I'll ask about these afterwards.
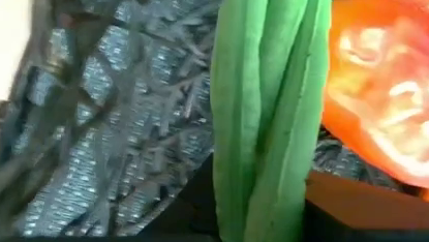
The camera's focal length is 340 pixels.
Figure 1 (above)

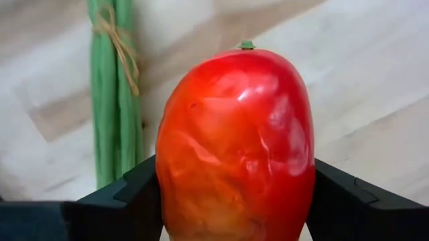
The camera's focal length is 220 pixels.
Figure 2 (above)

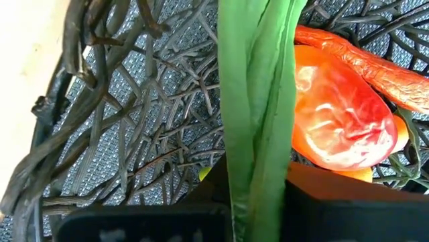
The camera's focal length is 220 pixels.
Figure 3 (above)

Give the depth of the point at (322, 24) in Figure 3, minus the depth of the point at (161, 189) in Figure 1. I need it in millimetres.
-36 millimetres
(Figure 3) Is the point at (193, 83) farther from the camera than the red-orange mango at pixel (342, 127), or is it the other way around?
The point at (193, 83)
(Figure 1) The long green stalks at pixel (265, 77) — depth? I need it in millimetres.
72 millimetres
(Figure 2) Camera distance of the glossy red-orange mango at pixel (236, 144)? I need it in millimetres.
67 millimetres
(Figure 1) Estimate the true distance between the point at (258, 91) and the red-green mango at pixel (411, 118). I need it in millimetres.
86 millimetres
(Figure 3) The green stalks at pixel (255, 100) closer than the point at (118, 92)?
Yes
